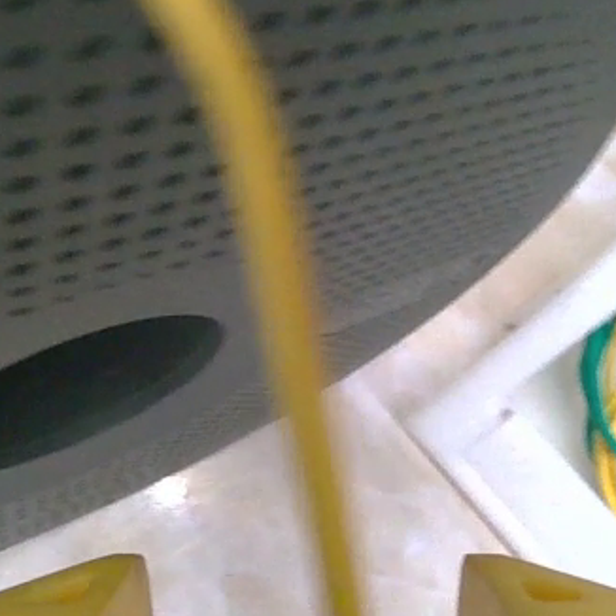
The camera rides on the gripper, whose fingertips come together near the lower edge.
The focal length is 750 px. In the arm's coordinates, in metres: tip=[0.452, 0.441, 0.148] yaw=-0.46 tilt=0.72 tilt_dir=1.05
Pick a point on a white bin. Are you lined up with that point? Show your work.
White bin: at (501, 416)
Where the gripper would land, going straight down: (277, 546)
Gap right in the picture ~ 0.056 m
Gap up in the picture ~ 0.032 m
Picture right, in the arm's axes = (cos(yaw), sin(yaw)) = (cos(-0.46), sin(-0.46)) = (0.896, -0.444)
Picture up, in the arm's axes = (-sin(yaw), cos(yaw)) = (0.444, 0.896)
Move = gap right * picture right + gap up * picture up = 0.056 * (0.896, -0.444) + 0.032 * (0.444, 0.896) = (0.064, 0.004) m
Target = tip + move = (0.452, 0.441) + (0.064, 0.004) = (0.516, 0.445) m
Length of the move = sqrt(0.064**2 + 0.004**2) = 0.064 m
Lined up (within 0.02 m)? 0.064 >= 0.02, so no
